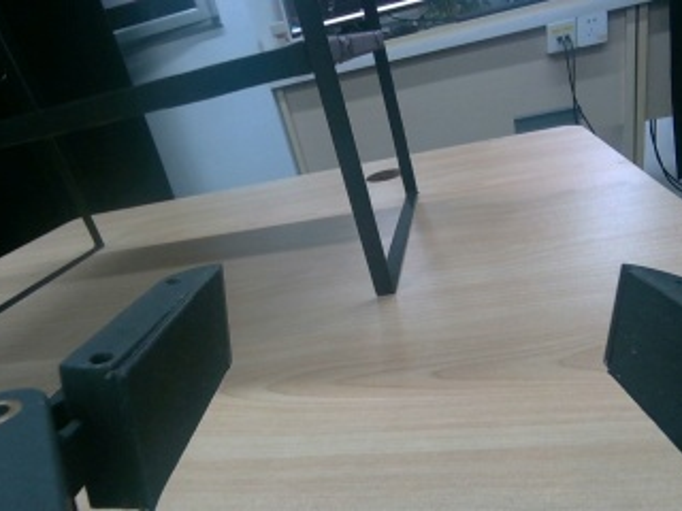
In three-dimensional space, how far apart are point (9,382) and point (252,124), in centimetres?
Around 158.1 centimeters.
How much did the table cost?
The photo doesn't show what the table cost, so I can't tell.
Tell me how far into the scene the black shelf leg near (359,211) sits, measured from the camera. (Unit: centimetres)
It's roughly 26.4 centimeters from the lens.
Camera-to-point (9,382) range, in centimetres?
The depth is 31.2 centimeters.
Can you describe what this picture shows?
A black metal frame stands on a light wood-grain table, with dark gripper fingers at the left and right edges and a wall with power sockets in the background.
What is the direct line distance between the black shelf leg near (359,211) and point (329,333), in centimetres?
~7.1 centimeters
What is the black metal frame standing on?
It is standing on the light wood-grain table.
